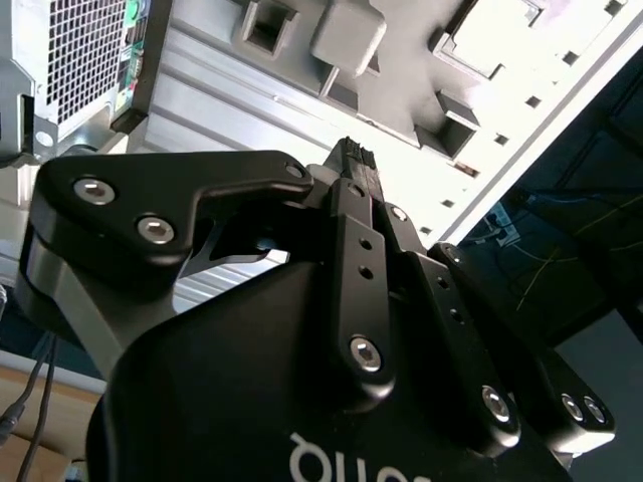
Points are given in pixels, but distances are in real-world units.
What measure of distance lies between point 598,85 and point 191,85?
0.345 meters

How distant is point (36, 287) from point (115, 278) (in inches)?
0.95

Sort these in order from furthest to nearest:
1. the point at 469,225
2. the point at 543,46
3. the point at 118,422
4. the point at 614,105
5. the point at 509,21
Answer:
the point at 614,105 → the point at 469,225 → the point at 543,46 → the point at 509,21 → the point at 118,422

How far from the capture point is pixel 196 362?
0.061 metres

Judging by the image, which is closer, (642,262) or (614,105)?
(614,105)

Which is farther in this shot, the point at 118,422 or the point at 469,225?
the point at 469,225

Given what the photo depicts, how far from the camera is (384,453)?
64mm

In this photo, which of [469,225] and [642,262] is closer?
[469,225]

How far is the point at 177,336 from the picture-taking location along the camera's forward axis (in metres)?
0.063

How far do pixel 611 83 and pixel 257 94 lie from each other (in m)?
1.182

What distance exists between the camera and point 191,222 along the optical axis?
8.1 centimetres

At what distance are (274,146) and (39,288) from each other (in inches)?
12.37

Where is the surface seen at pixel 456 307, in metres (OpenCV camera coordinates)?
(0.033, 0.017, 0.097)

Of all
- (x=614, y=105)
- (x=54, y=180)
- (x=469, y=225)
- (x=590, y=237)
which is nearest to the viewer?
(x=54, y=180)

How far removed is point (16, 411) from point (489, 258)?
144.4 cm

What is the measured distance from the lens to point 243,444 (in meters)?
0.055

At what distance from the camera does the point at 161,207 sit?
8.0 cm

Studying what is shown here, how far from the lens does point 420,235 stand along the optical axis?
439mm

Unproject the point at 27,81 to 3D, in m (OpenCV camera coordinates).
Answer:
(-0.144, -0.078, 0.194)

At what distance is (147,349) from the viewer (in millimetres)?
60

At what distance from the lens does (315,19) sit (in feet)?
1.004

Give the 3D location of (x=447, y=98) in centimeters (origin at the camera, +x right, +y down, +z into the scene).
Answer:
(10.6, -11.6, 32.8)

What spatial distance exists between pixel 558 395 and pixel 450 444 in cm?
3.5
